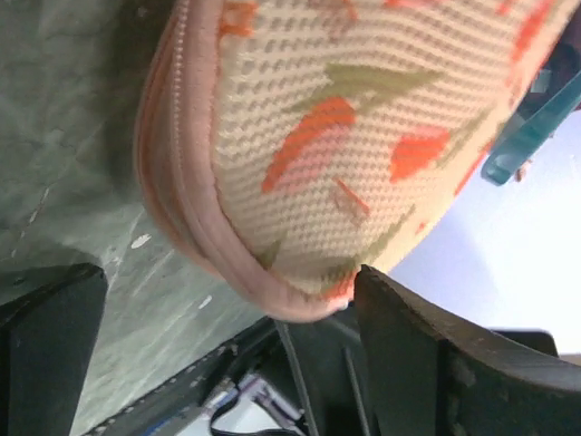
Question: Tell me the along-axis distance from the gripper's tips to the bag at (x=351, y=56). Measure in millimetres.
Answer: 8 millimetres

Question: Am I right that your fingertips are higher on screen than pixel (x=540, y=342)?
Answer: yes

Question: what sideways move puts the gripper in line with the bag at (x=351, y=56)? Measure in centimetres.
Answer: 2.8 centimetres right

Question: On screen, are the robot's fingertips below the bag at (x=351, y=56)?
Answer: yes

